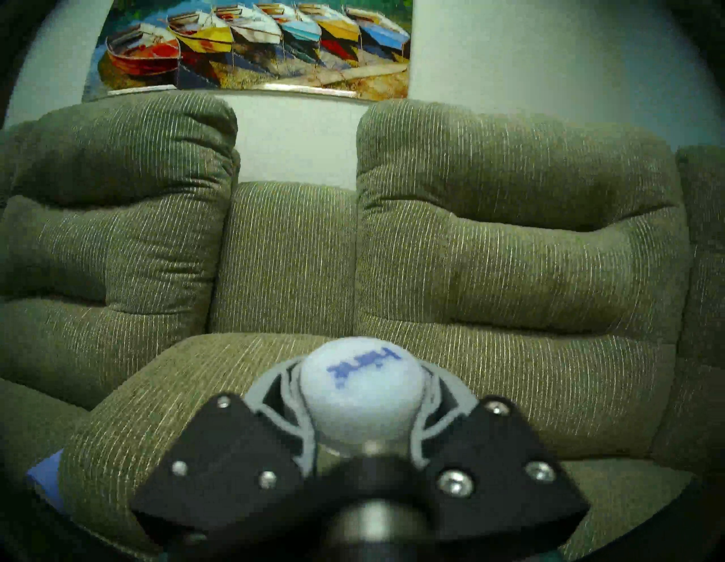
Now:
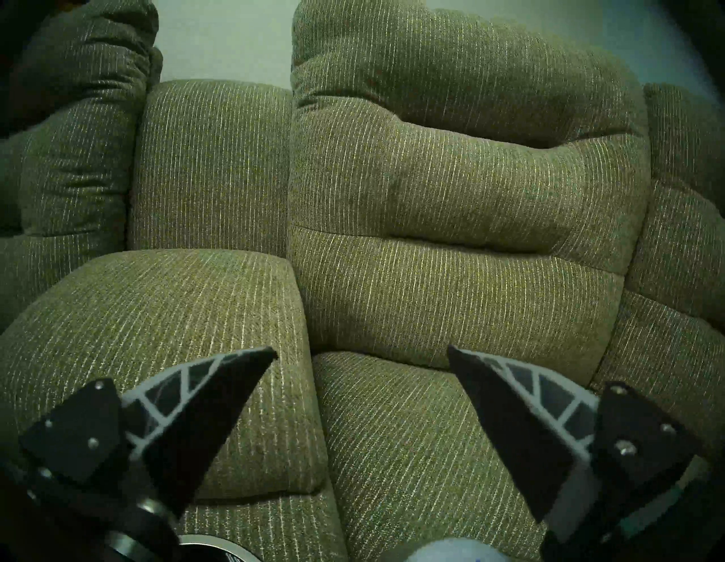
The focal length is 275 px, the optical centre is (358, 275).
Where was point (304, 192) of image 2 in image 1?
[372, 283]
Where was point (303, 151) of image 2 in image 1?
[371, 247]
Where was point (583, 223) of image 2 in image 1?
[635, 300]
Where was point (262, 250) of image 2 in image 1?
[332, 333]
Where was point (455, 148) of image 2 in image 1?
[509, 240]
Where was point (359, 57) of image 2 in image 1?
[418, 166]
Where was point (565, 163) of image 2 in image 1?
[612, 245]
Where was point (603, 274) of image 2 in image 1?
[658, 346]
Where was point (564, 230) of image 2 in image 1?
[619, 309]
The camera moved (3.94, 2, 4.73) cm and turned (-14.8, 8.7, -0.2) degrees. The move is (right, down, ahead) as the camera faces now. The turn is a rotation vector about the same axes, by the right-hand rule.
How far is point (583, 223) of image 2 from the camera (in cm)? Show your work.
In image 1: (635, 300)
Lens distortion: too large to triangulate
Depth by eye ~ 39.0 cm
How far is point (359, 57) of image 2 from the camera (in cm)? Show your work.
In image 1: (418, 166)
Lens distortion: too large to triangulate
Depth by eye ~ 40.3 cm
